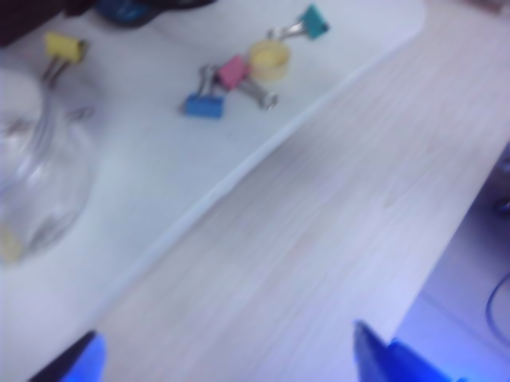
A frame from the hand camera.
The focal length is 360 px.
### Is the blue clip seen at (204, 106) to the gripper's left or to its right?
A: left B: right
A: left

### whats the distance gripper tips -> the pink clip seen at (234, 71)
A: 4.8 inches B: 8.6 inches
B: 8.6 inches

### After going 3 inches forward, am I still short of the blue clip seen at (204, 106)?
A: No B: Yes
B: Yes

